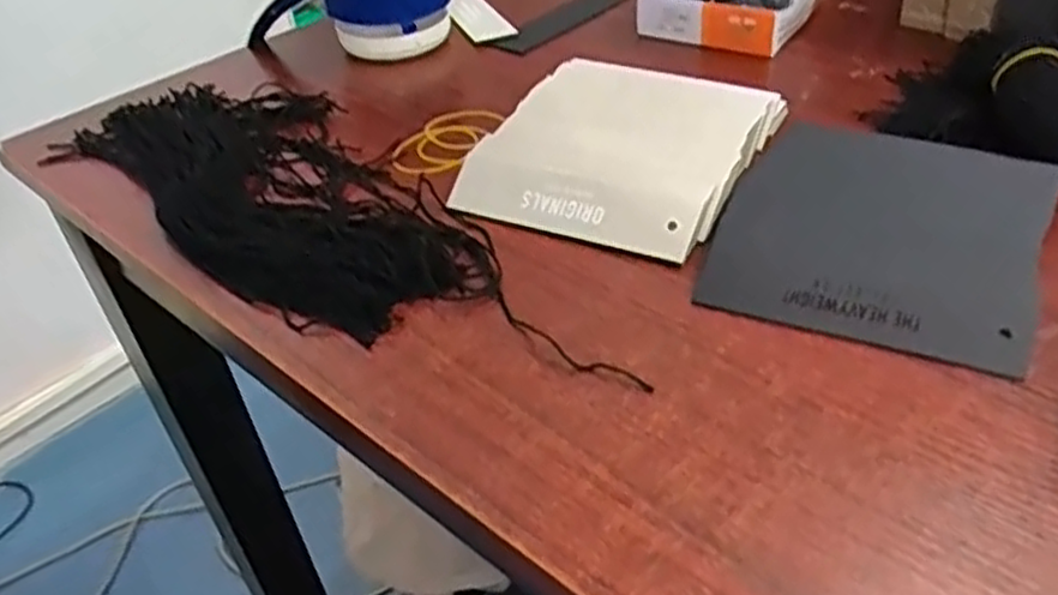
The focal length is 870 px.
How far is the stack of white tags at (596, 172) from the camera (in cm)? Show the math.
Edges: (447, 204), (787, 106)
Actual span ~ 18.3 cm
Apparent span = sqrt((787 - 447)**2 + (204 - 106)**2) = 354 px
Distance from the camera = focal length * actual span / apparent span = 870 * 18.3 / 354 = 45.0 cm
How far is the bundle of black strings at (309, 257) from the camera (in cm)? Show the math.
Edges: (188, 84), (652, 393)
Actual span ~ 28.6 cm
Apparent span = sqrt((652 - 188)**2 + (393 - 84)**2) = 557 px
Distance from the camera = focal length * actual span / apparent span = 870 * 28.6 / 557 = 44.7 cm
